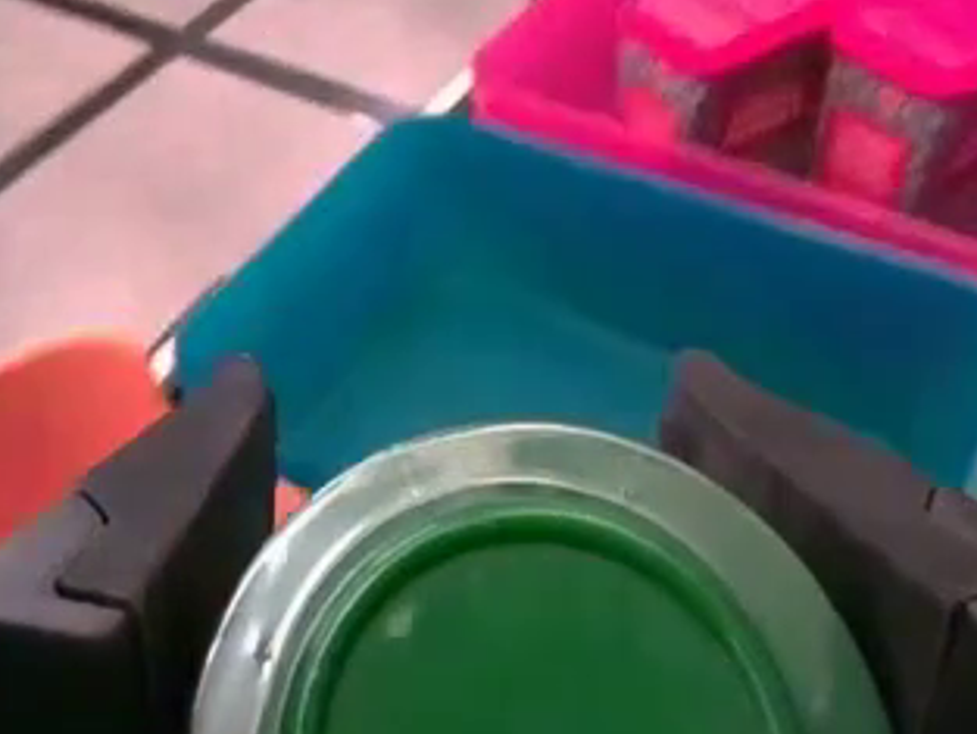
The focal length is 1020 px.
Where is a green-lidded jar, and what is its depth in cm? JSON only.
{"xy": [547, 629], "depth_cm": 6.8}
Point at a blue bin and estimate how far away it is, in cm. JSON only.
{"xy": [597, 301], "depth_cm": 34.2}
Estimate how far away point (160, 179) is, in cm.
187.3
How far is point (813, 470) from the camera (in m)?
0.08
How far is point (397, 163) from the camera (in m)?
0.34
